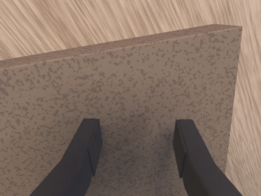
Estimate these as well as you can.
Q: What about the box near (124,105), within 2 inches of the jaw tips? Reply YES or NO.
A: YES
